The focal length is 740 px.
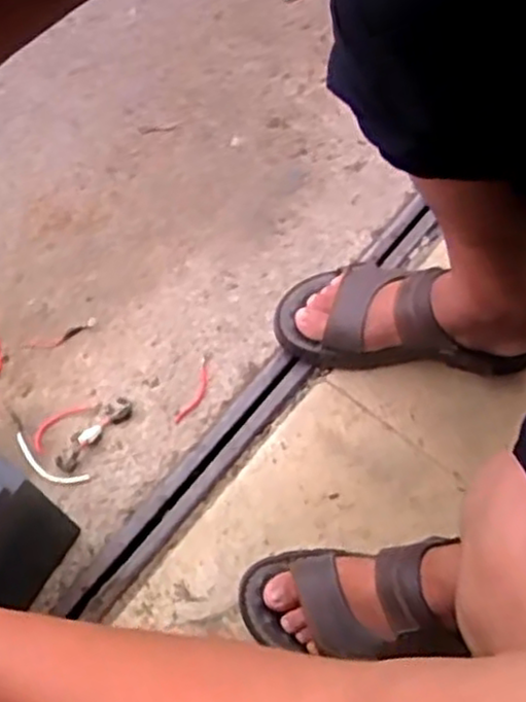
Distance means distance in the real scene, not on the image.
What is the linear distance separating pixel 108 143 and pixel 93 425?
432 mm

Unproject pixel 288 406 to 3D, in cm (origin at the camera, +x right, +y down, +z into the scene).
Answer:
(2.8, 6.1, 83.0)

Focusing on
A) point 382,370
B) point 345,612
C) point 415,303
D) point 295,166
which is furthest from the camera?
point 295,166

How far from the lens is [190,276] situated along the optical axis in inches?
36.38

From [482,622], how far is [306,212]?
0.71 meters

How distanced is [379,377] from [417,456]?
9.7 centimetres

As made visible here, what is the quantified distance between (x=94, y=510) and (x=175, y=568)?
0.365ft

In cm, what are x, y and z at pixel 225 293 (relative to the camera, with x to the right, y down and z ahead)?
(-4.6, -7.0, 90.9)

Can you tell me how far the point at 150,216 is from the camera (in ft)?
3.23

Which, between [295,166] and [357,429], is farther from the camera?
[295,166]

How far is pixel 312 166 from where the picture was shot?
99.8 cm

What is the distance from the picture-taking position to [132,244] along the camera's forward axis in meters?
0.96

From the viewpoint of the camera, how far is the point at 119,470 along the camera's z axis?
31.89 inches

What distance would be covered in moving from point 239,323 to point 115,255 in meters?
0.20

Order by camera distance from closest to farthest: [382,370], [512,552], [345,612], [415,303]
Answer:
[512,552] → [345,612] → [415,303] → [382,370]

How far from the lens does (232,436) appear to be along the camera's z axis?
0.82 metres

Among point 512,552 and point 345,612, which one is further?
point 345,612

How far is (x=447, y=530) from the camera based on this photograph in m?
0.76

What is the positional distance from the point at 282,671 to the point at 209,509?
0.47m

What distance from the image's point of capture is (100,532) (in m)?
0.78

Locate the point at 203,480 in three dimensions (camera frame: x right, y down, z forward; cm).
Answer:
(-6.5, 14.0, 80.1)

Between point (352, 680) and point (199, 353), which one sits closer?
point (352, 680)

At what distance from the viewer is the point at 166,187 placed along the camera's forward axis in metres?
1.02
